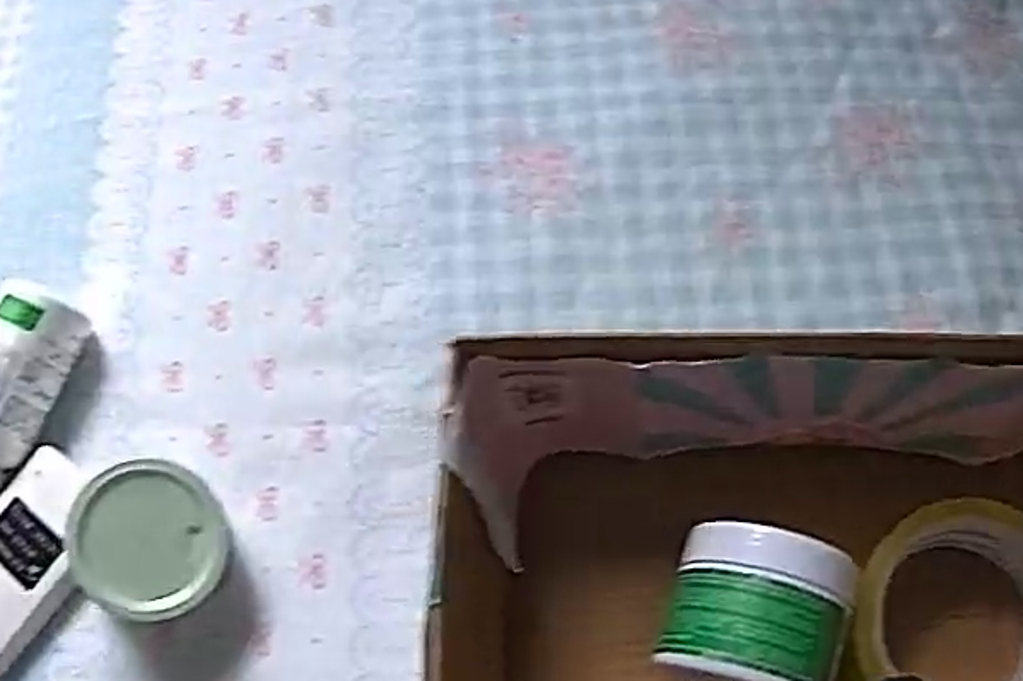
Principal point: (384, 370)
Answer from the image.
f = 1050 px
(1) Estimate where the yellow tape roll is relative to the camera in 3D, returning x, y, z in cm with axes x right, y down, z forward.
Solution: (24.1, 9.4, 38.3)
(2) Where is the green-labelled white jar located with respect to the camera? Answer as x, y, z in cm, with axes x right, y down, z forward.
Solution: (12.7, 7.5, 34.3)
(3) What translation vector, in cm, points from the camera to the pale green lid? Axes: x right, y down, z forward.
Solution: (-10.0, 6.2, 42.8)
(4) What are the coordinates, in cm, of the white bottle in a camera-centered frame with axes x right, y down, z forward?
Solution: (-17.7, -0.2, 47.3)
